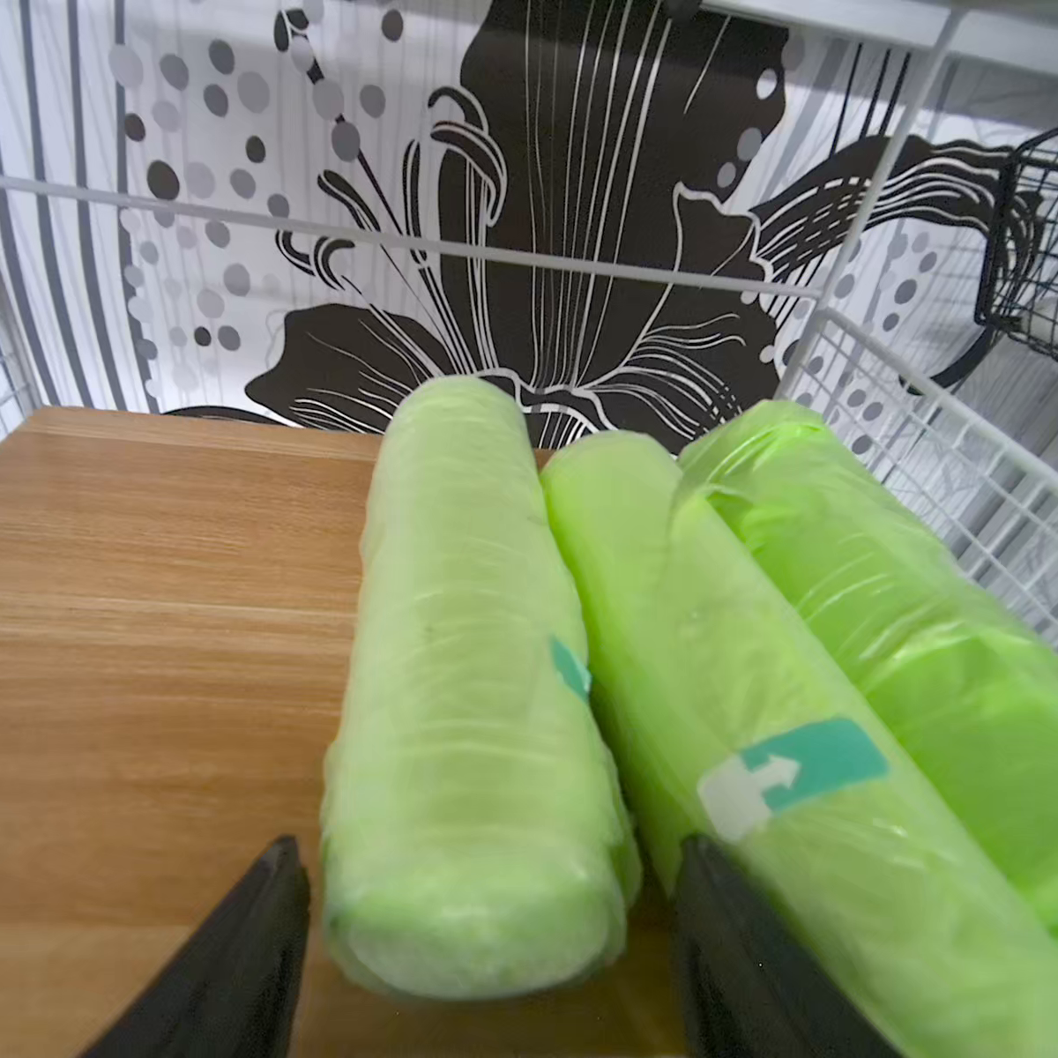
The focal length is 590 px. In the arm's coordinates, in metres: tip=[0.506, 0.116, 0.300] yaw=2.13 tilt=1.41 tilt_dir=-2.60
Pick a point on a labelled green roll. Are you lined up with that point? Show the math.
Labelled green roll: at (733, 715)
Where the gripper would land if lowered vertically: (494, 867)
Offset right in the image ≈ 0.036 m
Offset up in the image ≈ 0.015 m
Image right, in the arm's axes = (cos(yaw), sin(yaw)) = (cos(2.13), sin(2.13)) = (-0.531, 0.848)
Image up, in the arm's axes = (-sin(yaw), cos(yaw)) = (-0.848, -0.531)
Move = offset right * image right + offset up * image up = 0.036 * (-0.531, 0.848) + 0.015 * (-0.848, -0.531) = (-0.032, 0.023) m
New position = tip + move = (0.506, 0.116) + (-0.032, 0.023) = (0.474, 0.139) m
Length of the move = sqrt((-0.032)^2 + 0.023^2) = 0.039 m
Lined up (within 0.02 m)? 0.039 >= 0.02, so no
